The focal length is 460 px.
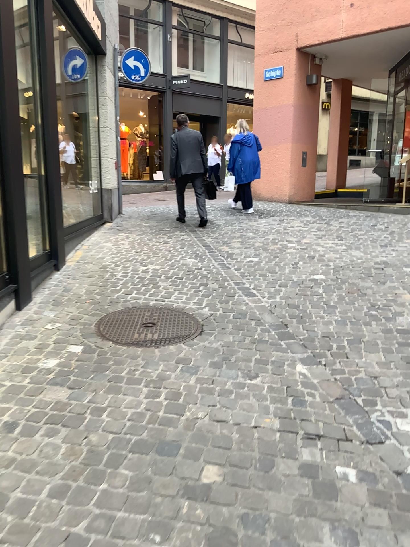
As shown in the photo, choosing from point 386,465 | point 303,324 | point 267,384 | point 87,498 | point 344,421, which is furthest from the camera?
point 303,324

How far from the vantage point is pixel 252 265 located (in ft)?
15.9

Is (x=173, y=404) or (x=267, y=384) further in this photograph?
(x=267, y=384)

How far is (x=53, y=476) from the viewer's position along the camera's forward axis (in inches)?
69.1

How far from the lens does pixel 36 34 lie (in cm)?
398

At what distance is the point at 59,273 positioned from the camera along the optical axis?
4273 millimetres

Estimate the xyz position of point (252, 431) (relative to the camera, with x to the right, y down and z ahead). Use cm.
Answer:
(22, 76, 210)

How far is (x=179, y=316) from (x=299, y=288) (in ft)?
4.18

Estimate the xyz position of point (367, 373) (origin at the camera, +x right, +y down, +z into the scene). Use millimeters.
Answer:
(957, 624, 2672)

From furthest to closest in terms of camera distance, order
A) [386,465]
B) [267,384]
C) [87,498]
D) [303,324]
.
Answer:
1. [303,324]
2. [267,384]
3. [386,465]
4. [87,498]

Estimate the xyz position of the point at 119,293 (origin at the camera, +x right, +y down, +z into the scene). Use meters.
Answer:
(-0.72, 0.22, 3.90)

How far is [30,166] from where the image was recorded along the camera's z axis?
4059 millimetres

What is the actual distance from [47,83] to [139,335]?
2541 millimetres

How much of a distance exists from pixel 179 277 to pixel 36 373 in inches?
79.8

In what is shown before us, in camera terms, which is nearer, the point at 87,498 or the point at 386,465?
the point at 87,498

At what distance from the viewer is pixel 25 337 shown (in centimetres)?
294

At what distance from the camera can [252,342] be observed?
121 inches

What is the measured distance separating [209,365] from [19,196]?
1841 mm

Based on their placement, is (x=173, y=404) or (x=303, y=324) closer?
(x=173, y=404)

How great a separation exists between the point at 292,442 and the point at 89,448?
35.0 inches

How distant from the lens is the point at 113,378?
2.51m

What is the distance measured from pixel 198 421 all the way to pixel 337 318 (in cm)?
172

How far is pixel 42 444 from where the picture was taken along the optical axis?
194cm
